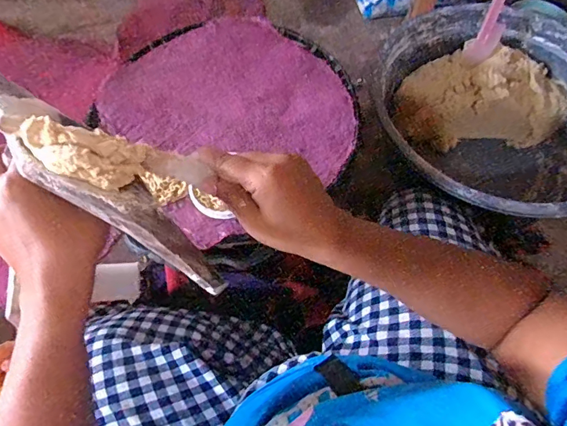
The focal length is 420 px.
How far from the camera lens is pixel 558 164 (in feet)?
2.47

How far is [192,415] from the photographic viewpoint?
48.4cm

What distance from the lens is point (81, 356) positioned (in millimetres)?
307

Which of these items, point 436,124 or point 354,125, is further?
point 436,124

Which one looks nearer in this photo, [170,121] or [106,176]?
[106,176]

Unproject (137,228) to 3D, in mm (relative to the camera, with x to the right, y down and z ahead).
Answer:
(-93, 9, 276)

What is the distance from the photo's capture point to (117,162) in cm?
28.7

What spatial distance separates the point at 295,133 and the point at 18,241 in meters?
0.34

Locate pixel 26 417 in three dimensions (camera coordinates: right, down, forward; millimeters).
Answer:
(-160, 126, 282)

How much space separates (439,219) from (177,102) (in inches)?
15.35

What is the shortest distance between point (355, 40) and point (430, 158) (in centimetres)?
36.7

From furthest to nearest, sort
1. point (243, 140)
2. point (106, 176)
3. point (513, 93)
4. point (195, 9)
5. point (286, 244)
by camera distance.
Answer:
point (195, 9) > point (513, 93) > point (243, 140) > point (286, 244) > point (106, 176)

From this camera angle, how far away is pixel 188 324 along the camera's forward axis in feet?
1.86

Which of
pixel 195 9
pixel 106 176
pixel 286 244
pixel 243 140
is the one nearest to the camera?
pixel 106 176

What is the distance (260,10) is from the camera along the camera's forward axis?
97.5 centimetres

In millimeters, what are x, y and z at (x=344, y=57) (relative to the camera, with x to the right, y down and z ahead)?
(144, -365, 951)

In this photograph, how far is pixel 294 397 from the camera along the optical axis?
410 mm

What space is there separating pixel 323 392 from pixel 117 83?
482mm

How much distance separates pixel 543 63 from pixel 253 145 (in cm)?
57.3

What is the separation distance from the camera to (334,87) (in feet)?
1.88

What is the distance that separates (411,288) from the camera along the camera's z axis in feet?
1.12

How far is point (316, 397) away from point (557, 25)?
2.357 feet

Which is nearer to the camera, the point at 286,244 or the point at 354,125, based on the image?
the point at 286,244
